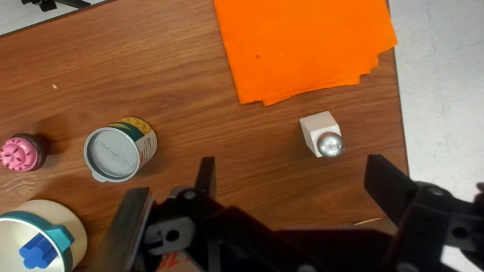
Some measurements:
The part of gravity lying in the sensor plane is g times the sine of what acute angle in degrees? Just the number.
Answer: 16
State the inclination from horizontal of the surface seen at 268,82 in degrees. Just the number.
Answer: 4
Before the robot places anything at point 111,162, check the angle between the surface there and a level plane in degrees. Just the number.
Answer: 1
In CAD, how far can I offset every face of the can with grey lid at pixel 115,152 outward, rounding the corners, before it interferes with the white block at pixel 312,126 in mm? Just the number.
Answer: 180
